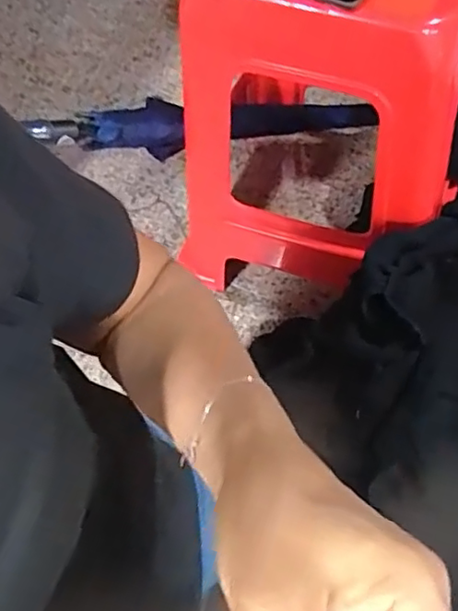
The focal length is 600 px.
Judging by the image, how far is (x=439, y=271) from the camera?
701 millimetres

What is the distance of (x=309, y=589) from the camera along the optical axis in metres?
0.19

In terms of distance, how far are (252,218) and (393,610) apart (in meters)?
0.68

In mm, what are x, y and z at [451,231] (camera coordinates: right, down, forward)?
(285, -94, 720)

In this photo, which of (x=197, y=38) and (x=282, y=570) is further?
(x=197, y=38)

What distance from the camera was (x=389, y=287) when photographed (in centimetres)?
71.2

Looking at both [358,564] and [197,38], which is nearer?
[358,564]

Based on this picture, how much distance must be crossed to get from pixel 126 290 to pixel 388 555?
21.1 cm

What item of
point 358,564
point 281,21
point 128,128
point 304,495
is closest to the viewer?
point 358,564

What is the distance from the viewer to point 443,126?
0.64 m

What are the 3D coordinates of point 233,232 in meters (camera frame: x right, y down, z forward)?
(0.014, -0.105, 0.860)

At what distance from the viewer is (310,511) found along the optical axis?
8.09 inches

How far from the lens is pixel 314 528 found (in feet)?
0.66

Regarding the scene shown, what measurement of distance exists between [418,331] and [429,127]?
23.2cm

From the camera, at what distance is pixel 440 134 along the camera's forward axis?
0.65 meters

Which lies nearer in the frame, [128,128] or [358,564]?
[358,564]

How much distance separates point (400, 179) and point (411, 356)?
0.21 m

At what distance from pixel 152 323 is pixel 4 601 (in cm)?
14.4

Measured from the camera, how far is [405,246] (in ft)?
2.36

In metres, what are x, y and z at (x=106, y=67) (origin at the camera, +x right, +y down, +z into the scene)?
(-0.234, -0.482, 1.247)

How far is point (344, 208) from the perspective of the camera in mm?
1051

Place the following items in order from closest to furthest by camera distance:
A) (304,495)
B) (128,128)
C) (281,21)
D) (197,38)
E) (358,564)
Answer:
(358,564) < (304,495) < (281,21) < (197,38) < (128,128)
